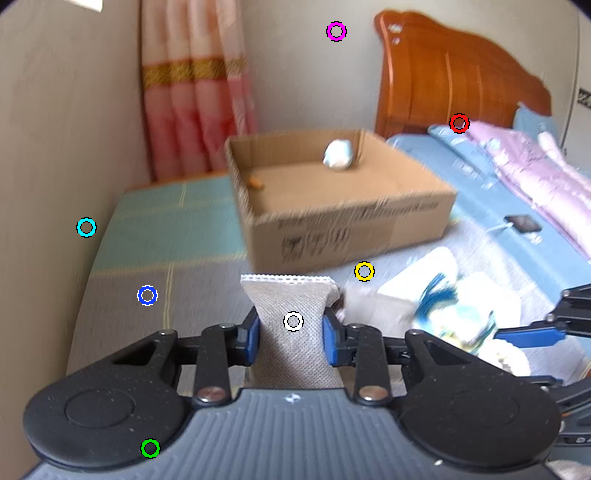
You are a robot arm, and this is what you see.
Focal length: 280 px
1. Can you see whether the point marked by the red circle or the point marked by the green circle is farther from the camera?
point marked by the red circle
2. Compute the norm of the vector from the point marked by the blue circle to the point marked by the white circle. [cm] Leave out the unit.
19.7
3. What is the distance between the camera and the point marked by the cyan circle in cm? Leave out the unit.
30.3
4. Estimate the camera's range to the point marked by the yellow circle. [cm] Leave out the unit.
29.6
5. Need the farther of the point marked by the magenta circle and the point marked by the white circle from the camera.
point marked by the magenta circle
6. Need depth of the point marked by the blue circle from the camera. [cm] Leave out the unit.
25.9
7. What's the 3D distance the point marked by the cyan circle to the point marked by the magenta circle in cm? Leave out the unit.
121.5
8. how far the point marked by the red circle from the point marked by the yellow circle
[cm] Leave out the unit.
132.6
